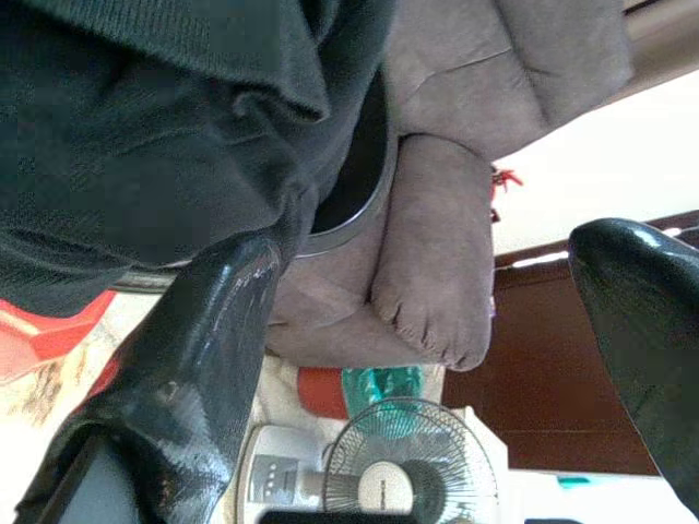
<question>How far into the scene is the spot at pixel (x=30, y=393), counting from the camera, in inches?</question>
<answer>28.4 in</answer>
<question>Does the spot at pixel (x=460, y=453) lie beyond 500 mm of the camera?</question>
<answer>yes</answer>
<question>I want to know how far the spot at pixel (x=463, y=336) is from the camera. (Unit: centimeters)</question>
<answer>85.5 cm</answer>
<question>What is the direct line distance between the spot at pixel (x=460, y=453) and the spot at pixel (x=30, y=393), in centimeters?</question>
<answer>79.4 cm</answer>
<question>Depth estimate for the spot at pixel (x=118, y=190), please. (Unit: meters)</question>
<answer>0.093 m</answer>
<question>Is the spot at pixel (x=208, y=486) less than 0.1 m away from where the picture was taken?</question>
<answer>yes</answer>
